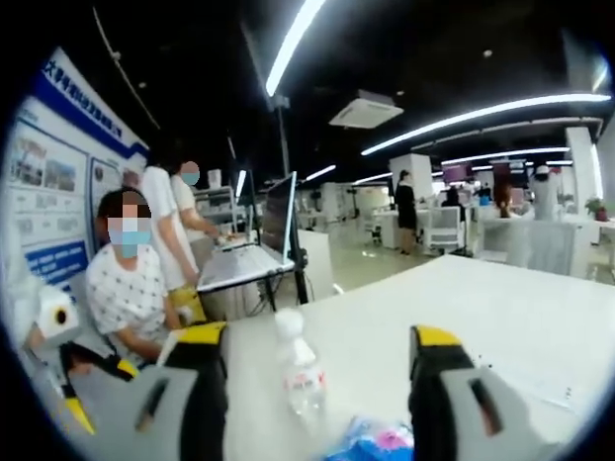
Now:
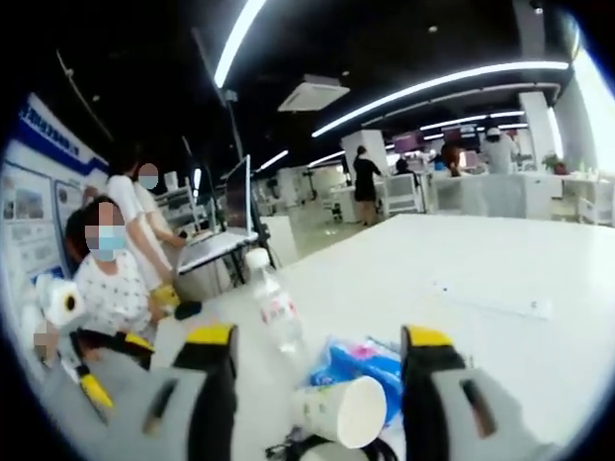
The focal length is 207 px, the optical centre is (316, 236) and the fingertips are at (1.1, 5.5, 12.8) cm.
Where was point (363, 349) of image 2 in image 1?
[391, 437]
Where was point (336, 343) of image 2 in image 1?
[363, 432]
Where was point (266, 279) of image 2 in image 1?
[297, 348]
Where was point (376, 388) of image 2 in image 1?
out of view
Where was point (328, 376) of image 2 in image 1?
out of view
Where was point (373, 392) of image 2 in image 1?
out of view
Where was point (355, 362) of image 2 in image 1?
[379, 456]
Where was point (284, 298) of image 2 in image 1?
[314, 371]
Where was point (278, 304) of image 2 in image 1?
[306, 376]
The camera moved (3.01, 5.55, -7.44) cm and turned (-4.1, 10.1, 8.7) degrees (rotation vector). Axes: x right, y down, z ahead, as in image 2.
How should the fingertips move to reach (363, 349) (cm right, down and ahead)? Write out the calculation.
In image 1: (391, 437)
Lens distortion: too large to triangulate
Depth ≈ 25.0 cm
Right of the camera ≈ 6.5 cm
Down from the camera ≈ 15.5 cm
Offset = (right, down, depth) - fingertips = (6.5, 15.5, 25.0) - (1.1, 5.5, 12.8) = (5.4, 10.0, 12.2) cm
Between the fingers? no
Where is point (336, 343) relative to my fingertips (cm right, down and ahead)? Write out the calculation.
In image 1: (363, 432)
Lens distortion: too large to triangulate
Depth ≈ 27.5 cm
Right of the camera ≈ 3.0 cm
Down from the camera ≈ 15.7 cm
Offset = (right, down, depth) - fingertips = (3.0, 15.7, 27.5) - (1.1, 5.5, 12.8) = (1.9, 10.2, 14.7) cm
Between the fingers? no
